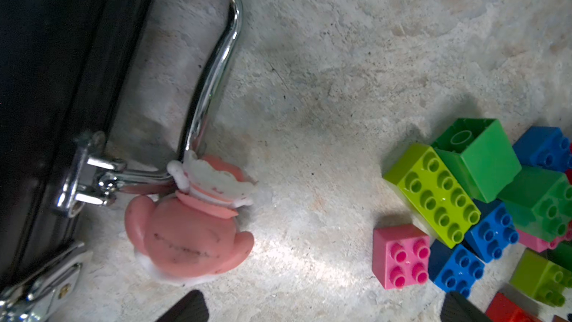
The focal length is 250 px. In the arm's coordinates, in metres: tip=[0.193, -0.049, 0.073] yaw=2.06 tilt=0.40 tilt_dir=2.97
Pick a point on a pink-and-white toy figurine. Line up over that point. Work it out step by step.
Pink-and-white toy figurine: pixel (191, 235)
Spot straight below the gripper: (297, 225)
Offset right in the image ≈ -0.051 m
Offset up in the image ≈ 0.016 m (as if seen from straight overhead; perspective puts the point's pixel below the landing spot)
Image right, in the arm's axes = (cos(yaw), sin(yaw)) = (cos(2.06), sin(2.06)) = (-0.470, 0.883)
Image up, in the arm's axes = (-sin(yaw), cos(yaw)) = (-0.883, -0.470)
Move = offset right × image right + offset up × image up = -0.051 × (-0.470, 0.883) + 0.016 × (-0.883, -0.470) = (0.010, -0.053) m
Goal = tip + move = (0.193, -0.049) + (0.010, -0.053) = (0.203, -0.102) m
Length of the move = √(0.010² + (-0.053)²) = 0.054 m
Lined up before moving (within 0.02 m)? 0.054 ≥ 0.02, so no
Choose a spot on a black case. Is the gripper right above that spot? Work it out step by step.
Black case: pixel (30, 84)
Spot straight below the gripper: (297, 225)
Offset right in the image ≈ -0.084 m
Offset up in the image ≈ 0.073 m
Image right, in the arm's axes = (cos(yaw), sin(yaw)) = (cos(2.06), sin(2.06)) = (-0.470, 0.883)
Image up, in the arm's axes = (-sin(yaw), cos(yaw)) = (-0.883, -0.470)
Move = offset right × image right + offset up × image up = -0.084 × (-0.470, 0.883) + 0.073 × (-0.883, -0.470) = (-0.025, -0.108) m
Goal = tip + move = (0.193, -0.049) + (-0.025, -0.108) = (0.168, -0.157) m
Length of the move = √((-0.025)² + (-0.108)²) = 0.111 m
Lined up (within 0.02 m)? 0.111 ≥ 0.02, so no
